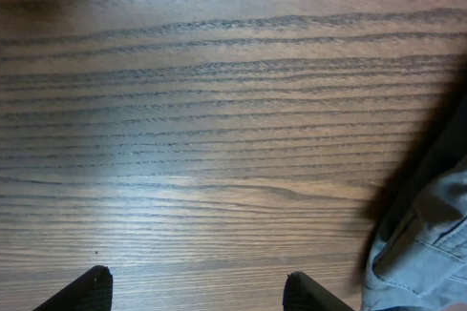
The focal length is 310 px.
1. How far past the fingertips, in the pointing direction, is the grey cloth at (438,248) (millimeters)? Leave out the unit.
82
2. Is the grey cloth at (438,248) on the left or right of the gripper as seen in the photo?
right
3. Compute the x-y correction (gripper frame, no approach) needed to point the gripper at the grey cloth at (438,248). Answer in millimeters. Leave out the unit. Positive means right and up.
151, -56
